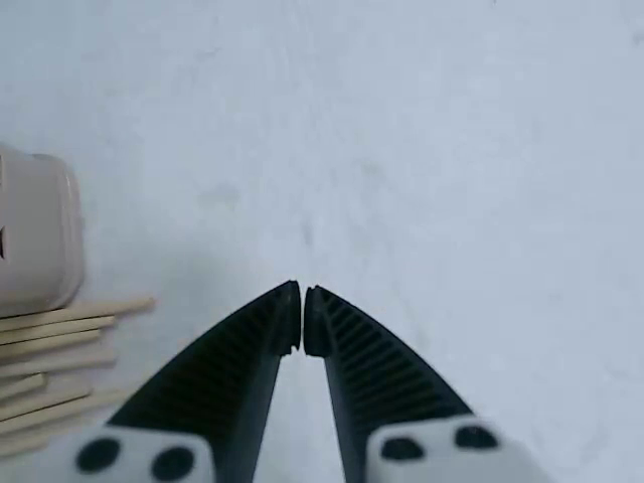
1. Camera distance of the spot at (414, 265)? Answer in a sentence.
The distance from the camera to the spot at (414, 265) is 0.201 m.
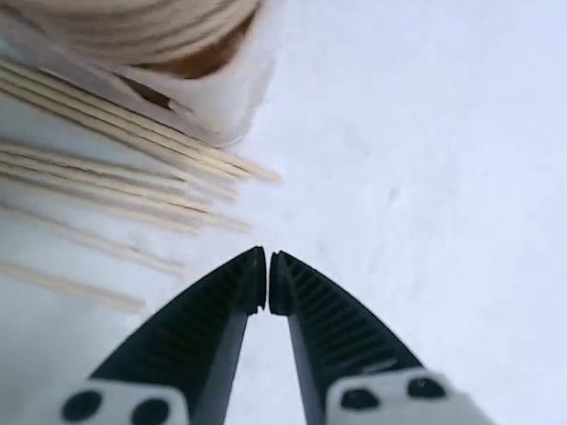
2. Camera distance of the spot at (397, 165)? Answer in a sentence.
The distance from the camera to the spot at (397, 165) is 0.273 m.
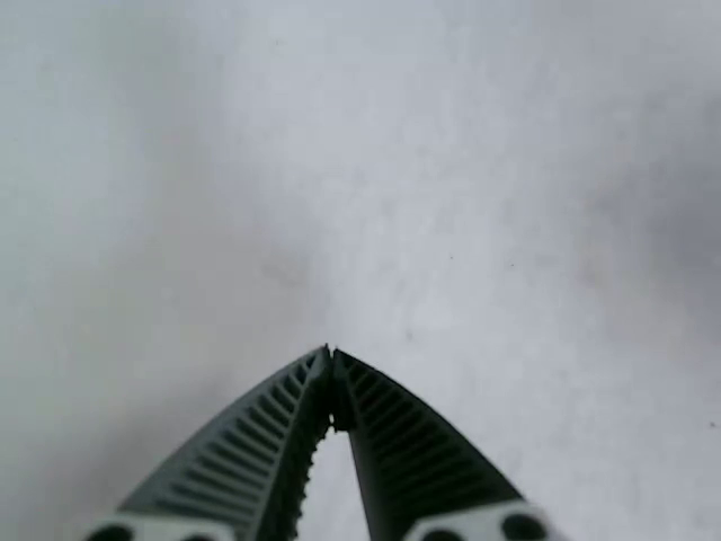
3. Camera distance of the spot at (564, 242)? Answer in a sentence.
The distance from the camera to the spot at (564, 242) is 0.158 m.
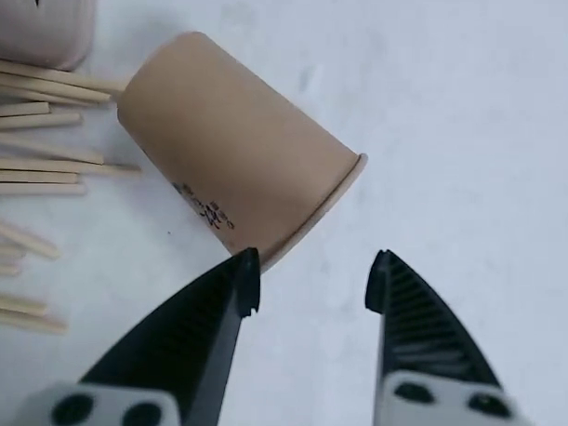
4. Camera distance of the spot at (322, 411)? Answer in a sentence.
The distance from the camera to the spot at (322, 411) is 0.247 m.
